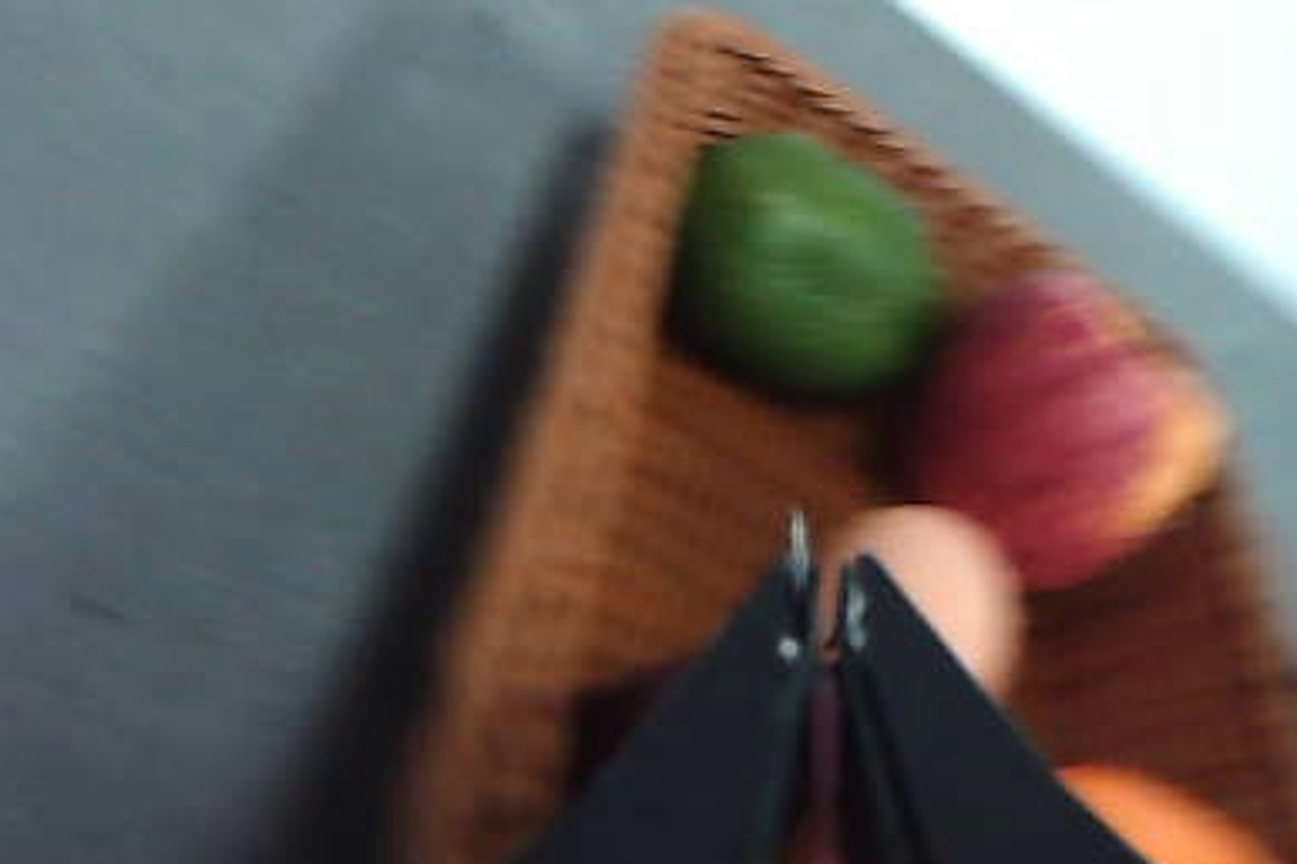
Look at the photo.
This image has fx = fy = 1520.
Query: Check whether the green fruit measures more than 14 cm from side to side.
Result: no
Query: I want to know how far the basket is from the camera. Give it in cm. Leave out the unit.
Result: 32.7
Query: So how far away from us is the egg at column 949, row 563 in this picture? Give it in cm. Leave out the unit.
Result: 30.1
